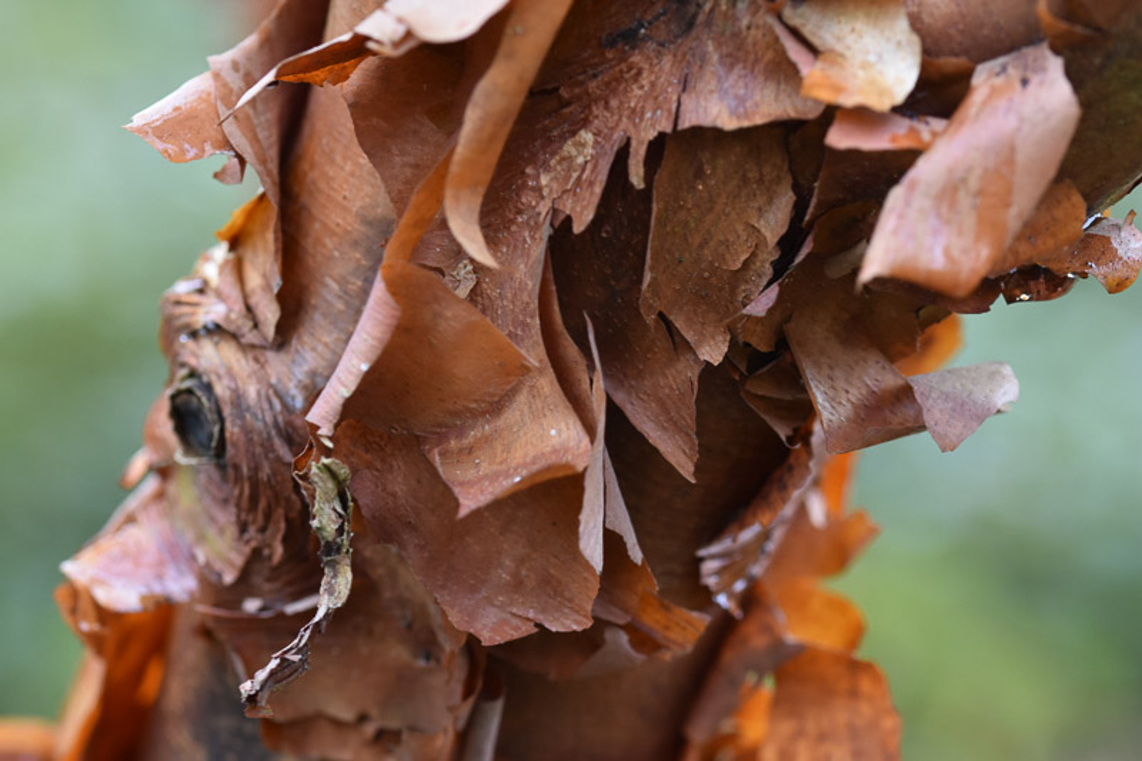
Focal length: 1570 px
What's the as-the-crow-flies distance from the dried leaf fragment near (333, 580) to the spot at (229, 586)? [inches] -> 2.0 inches
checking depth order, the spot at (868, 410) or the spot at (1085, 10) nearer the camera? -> the spot at (1085, 10)
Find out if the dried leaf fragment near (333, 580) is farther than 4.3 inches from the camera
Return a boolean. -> true
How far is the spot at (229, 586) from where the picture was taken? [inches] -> 11.3 inches
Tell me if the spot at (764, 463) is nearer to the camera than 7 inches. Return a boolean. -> false
